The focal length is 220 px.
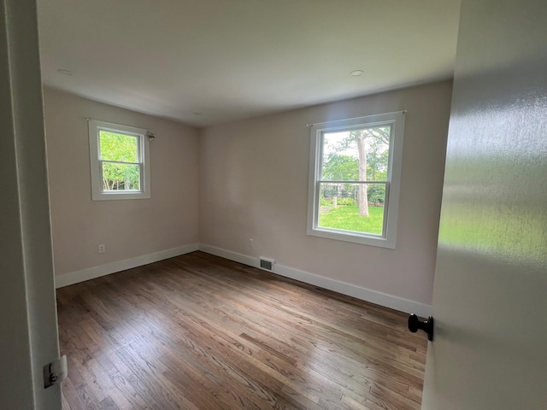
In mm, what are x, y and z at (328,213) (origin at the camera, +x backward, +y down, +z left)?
(-3012, 122, -750)

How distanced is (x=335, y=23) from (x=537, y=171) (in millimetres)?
1697

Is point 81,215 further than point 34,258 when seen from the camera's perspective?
Yes

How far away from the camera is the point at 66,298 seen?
2.61 metres

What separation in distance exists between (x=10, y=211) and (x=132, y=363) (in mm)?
1892

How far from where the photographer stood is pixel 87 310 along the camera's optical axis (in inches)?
93.5

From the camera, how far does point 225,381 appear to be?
1.56 meters

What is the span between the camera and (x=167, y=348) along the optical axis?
186 centimetres

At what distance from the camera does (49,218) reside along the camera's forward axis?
457 mm

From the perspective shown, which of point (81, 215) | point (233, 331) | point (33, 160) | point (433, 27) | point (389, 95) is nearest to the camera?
point (33, 160)

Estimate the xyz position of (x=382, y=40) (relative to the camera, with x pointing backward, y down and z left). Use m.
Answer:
(-1.62, -1.21, -0.80)

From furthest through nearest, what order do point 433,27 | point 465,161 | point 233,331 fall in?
point 233,331 > point 433,27 > point 465,161

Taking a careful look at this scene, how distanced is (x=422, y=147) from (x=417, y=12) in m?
1.31

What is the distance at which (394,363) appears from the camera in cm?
176

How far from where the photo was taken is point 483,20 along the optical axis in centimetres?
48

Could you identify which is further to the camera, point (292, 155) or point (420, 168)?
point (292, 155)

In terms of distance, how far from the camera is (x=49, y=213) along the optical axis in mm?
454

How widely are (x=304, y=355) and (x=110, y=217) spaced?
3.29 metres

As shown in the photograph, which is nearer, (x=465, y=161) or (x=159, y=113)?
(x=465, y=161)

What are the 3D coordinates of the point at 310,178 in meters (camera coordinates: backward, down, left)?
(-3.04, -0.36, -0.51)

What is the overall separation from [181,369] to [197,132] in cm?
390

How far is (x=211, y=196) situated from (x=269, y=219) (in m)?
1.47

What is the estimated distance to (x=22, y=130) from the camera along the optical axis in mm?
410
